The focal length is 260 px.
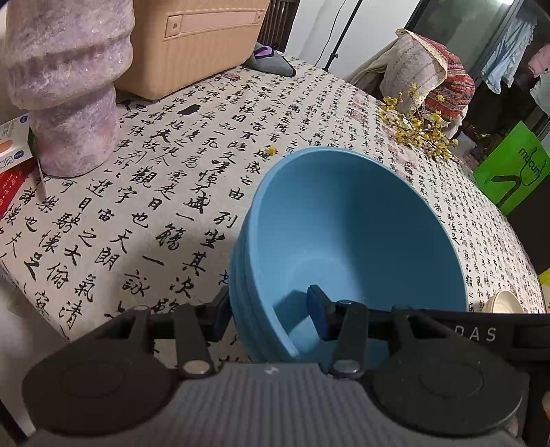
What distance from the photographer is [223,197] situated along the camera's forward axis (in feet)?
0.876

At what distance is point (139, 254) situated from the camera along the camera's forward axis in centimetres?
20.4

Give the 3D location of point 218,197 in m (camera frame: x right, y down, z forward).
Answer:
(-0.058, -0.033, 0.266)

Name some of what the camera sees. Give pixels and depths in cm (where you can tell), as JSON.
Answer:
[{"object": "lilac vase", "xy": [69, 86]}, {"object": "stacked blue bowls", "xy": [358, 234], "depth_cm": 18.6}, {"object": "tabletop", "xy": [144, 193], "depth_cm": 23.9}, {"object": "peach case", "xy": [193, 58], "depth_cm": 31.3}]

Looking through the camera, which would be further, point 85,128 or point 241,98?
point 241,98

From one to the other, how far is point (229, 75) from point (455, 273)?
50.2 centimetres

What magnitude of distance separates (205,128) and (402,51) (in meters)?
1.124

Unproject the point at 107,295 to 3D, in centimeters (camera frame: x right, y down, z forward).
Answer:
(-13.5, 5.4, 17.4)

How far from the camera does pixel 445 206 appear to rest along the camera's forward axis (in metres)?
0.437

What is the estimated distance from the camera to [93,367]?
49mm

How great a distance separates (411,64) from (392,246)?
1.129 meters

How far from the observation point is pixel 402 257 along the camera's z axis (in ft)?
0.576

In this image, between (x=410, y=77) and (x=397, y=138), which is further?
(x=410, y=77)

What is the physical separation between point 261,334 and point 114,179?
0.238 m

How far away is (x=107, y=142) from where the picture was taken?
0.751ft

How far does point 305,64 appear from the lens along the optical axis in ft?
2.117

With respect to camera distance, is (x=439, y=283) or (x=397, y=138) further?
(x=397, y=138)

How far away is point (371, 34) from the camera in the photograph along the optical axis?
1320 mm
